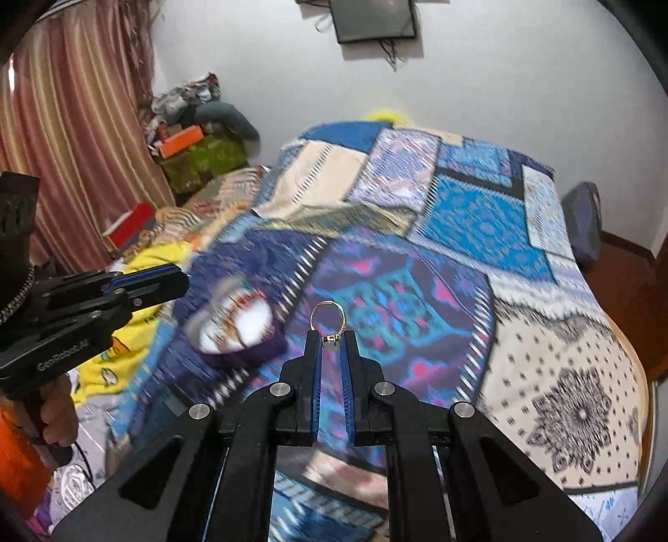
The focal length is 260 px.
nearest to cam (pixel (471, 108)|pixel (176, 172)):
pixel (471, 108)
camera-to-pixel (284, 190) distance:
0.541 m
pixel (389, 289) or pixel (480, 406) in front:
pixel (480, 406)
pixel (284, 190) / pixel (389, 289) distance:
0.387 m
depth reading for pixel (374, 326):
0.227 m
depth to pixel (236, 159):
1.547 m
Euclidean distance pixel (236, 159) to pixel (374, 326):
1.690 m
